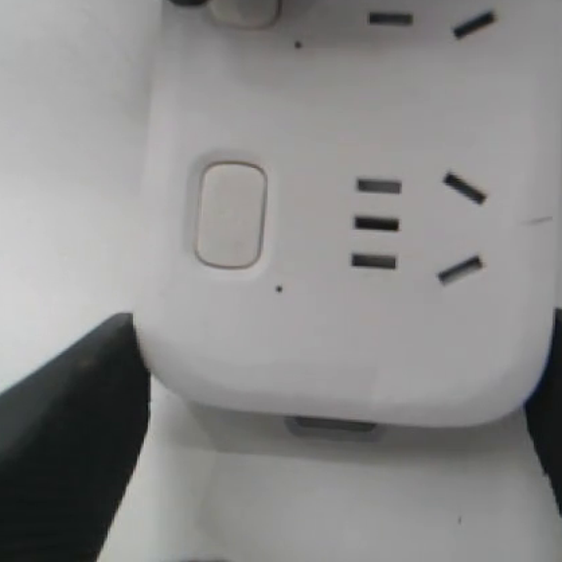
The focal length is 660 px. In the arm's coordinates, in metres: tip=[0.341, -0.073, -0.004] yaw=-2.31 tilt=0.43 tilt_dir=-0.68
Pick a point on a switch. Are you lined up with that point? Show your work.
Switch: pixel (234, 186)
Going straight down, the gripper lands at: (344, 385)
Error right in the image ≈ -0.019 m
Error up in the image ≈ 0.036 m
Image right, in the arm's axes = (cos(yaw), sin(yaw)) = (cos(-2.31), sin(-2.31)) = (-0.674, -0.739)
Image up, in the arm's axes = (-sin(yaw), cos(yaw)) = (0.739, -0.674)
Move = error right × image right + error up × image up = -0.019 × (-0.674, -0.739) + 0.036 × (0.739, -0.674) = (0.039, -0.010) m
New position = tip + move = (0.341, -0.073) + (0.039, -0.010) = (0.380, -0.083) m
Length of the move = √(0.039² + (-0.010)²) = 0.040 m
Lined up (within 0.02 m)? 0.040 ≥ 0.02, so no
